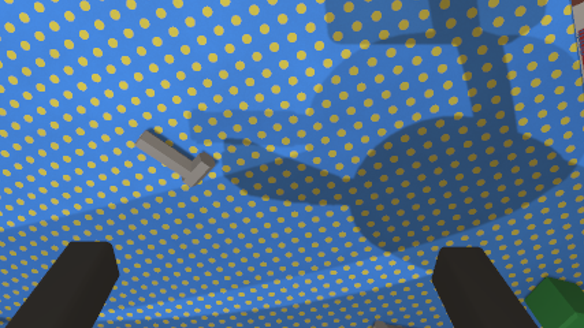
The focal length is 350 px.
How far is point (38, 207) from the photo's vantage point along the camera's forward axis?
0.187 m

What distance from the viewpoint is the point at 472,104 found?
0.524 ft

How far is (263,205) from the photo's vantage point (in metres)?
0.189

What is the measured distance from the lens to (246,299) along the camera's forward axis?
0.758ft

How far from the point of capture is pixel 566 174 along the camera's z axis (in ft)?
0.597

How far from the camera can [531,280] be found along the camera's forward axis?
0.224m

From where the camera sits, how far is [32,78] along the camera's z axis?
0.148 m

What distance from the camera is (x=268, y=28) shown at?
0.455 ft

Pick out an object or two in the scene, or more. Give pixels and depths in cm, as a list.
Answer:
- hex key (177, 159): 16.4 cm
- block (565, 310): 20.6 cm

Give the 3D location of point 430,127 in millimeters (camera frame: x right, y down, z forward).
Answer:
(65, -18, 166)
